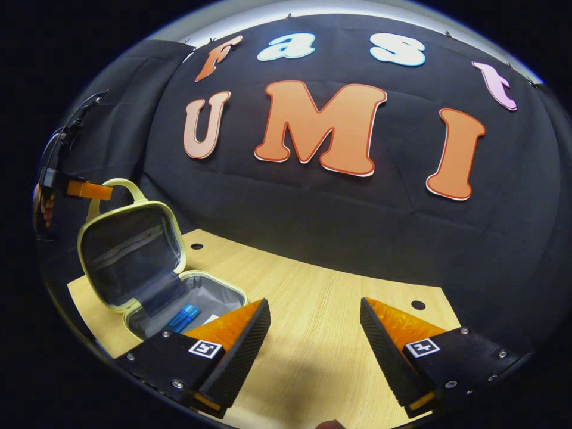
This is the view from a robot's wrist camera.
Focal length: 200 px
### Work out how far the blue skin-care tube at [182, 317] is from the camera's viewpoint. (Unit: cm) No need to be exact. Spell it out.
thirty-two centimetres

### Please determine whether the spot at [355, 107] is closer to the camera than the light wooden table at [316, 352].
no

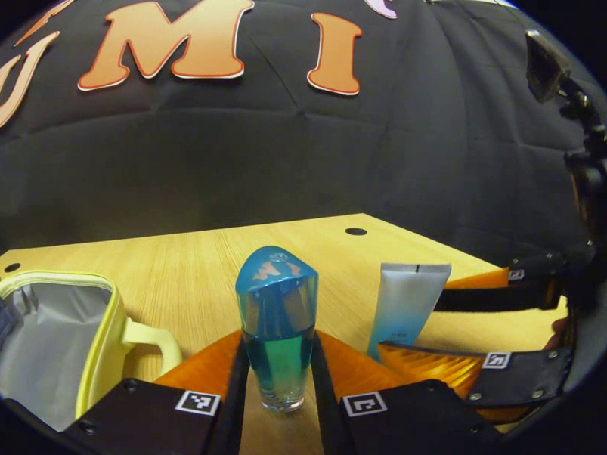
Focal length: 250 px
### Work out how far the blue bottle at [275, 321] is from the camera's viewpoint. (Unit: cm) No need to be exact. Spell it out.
ten centimetres

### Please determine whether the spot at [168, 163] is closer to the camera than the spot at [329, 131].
yes

